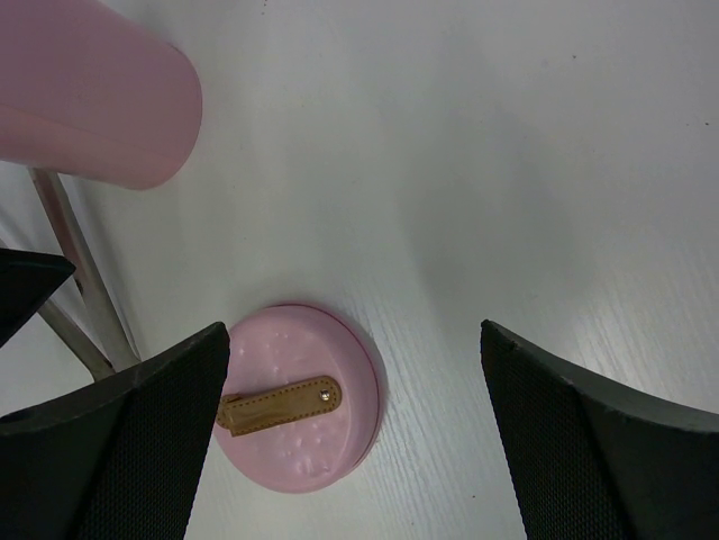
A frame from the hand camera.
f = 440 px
Would the gripper's fingertips need to travel 36 cm or less in a straight line to reach the lunch box at (91, 101)? yep
With the lid at (298, 411) as the reference, is the lunch box at (91, 101) to its left or right in the image? left
Does the lunch box at (91, 101) need to move down or up in the image so that it reaches the lid at (298, 411)? down
